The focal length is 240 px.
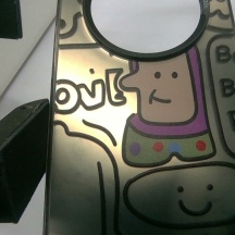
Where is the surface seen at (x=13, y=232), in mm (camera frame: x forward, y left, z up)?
(183, 78, -86)

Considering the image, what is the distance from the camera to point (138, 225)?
2.91 inches

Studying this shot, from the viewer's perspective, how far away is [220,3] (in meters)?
0.094

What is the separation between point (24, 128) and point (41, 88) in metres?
0.191

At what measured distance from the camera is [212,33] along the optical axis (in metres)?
0.090

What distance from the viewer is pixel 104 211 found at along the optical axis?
0.251 ft

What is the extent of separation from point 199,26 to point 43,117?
0.069 meters

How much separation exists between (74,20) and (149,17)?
146 mm

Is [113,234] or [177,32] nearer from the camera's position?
[113,234]

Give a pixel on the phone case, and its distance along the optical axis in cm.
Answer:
(159, 95), 8.4 cm

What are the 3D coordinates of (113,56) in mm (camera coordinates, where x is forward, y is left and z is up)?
(90, 1, 23)

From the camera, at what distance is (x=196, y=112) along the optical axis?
0.269 ft

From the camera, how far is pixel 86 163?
80mm

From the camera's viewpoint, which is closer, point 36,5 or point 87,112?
point 87,112

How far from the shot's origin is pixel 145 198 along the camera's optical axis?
75mm

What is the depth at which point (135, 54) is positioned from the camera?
0.293 feet

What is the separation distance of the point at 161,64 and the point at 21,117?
0.052m

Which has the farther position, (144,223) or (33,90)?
(33,90)
